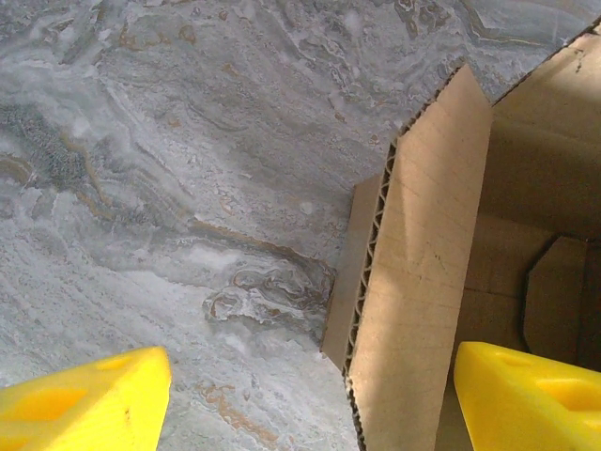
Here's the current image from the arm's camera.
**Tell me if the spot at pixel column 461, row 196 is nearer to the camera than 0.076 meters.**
no

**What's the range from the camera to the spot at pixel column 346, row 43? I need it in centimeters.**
31.8 centimeters

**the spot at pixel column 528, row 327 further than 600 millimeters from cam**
no

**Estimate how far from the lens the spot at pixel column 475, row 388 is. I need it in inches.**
3.2 inches

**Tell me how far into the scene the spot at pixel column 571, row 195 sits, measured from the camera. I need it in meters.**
0.227 meters

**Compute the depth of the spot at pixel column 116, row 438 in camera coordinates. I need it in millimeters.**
70 millimeters

